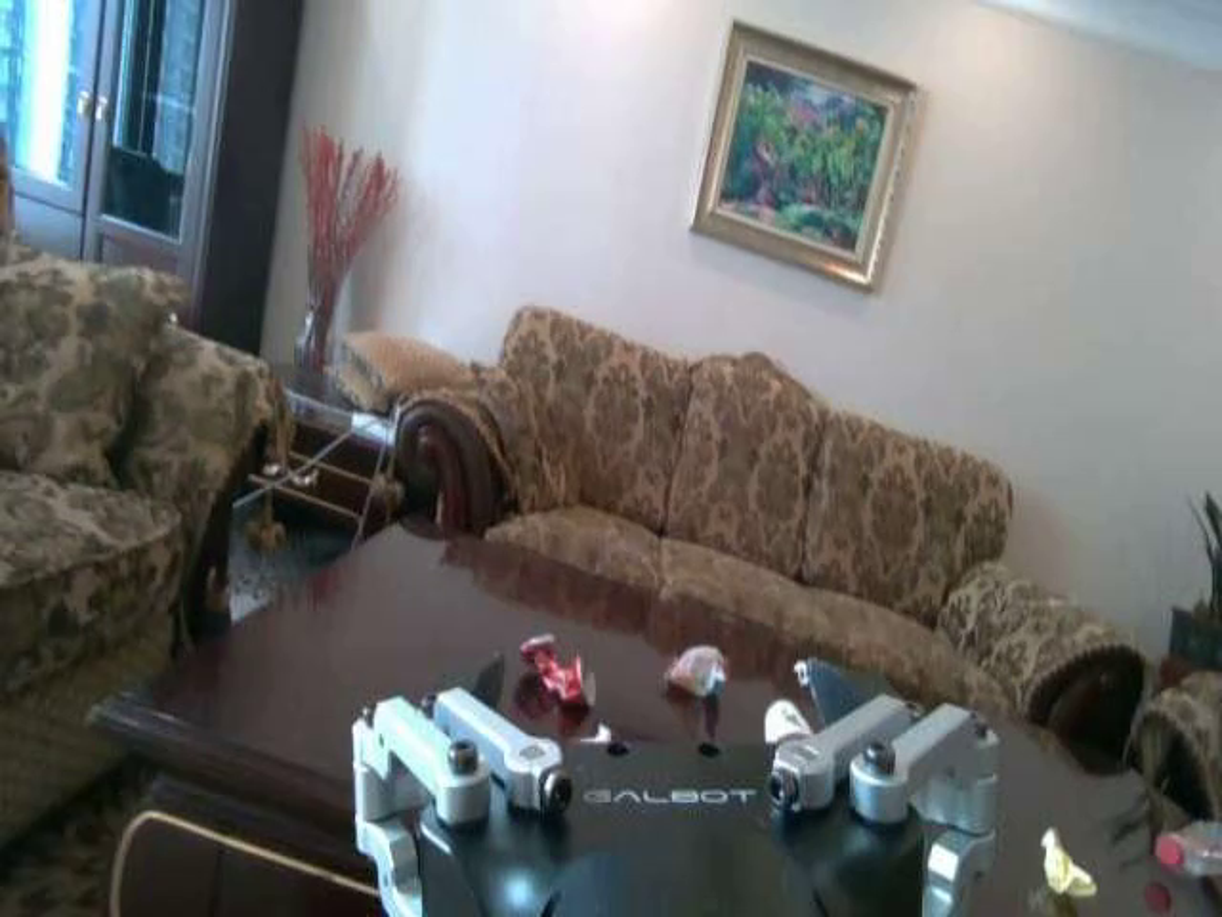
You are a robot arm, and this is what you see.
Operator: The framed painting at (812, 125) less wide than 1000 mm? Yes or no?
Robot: Yes.
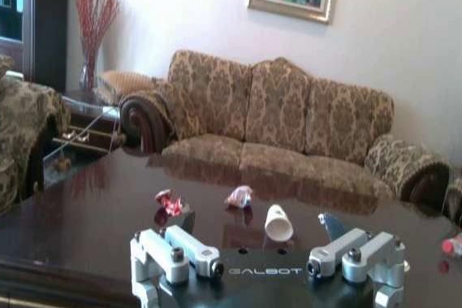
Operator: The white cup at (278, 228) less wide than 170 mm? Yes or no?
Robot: Yes.
